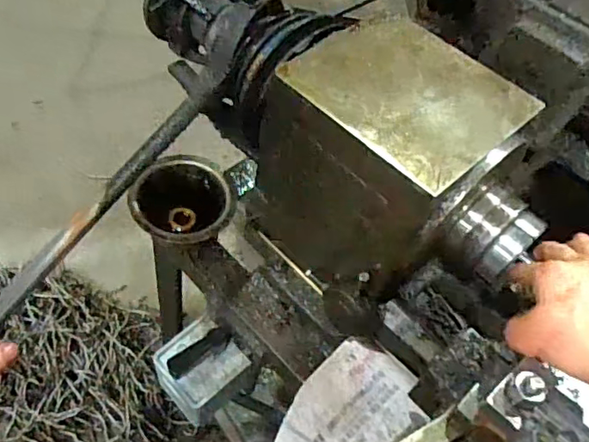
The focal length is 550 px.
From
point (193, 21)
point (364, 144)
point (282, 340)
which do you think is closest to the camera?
point (364, 144)

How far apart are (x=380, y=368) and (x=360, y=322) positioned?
9.5cm

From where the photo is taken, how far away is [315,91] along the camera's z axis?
456 millimetres

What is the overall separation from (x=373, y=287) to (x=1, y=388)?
3.449ft

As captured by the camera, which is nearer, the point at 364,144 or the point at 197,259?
the point at 364,144

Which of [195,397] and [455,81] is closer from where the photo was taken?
[455,81]

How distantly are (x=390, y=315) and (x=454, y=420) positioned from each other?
128 mm

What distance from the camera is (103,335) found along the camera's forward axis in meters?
1.254

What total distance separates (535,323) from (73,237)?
0.359 meters

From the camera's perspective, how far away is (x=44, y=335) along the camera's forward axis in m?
1.180

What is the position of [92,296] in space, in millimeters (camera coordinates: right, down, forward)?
(-512, 190, 1324)

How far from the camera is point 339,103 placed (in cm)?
45.3

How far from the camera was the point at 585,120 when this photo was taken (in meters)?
0.699

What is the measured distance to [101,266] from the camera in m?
1.419

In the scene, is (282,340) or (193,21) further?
(282,340)

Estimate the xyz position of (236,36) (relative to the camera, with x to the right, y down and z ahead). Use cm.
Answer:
(-5.9, -18.3, 54.2)

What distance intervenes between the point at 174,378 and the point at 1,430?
2.700 feet

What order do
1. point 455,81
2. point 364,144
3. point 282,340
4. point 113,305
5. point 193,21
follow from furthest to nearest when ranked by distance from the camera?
point 113,305 → point 282,340 → point 193,21 → point 455,81 → point 364,144

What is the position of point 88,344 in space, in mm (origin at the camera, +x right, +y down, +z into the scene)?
(-488, 292, 1234)

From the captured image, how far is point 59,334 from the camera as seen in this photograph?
1.199 metres

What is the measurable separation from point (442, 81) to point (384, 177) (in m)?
0.119

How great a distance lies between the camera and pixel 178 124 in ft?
1.718

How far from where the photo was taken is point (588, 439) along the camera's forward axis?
414 millimetres
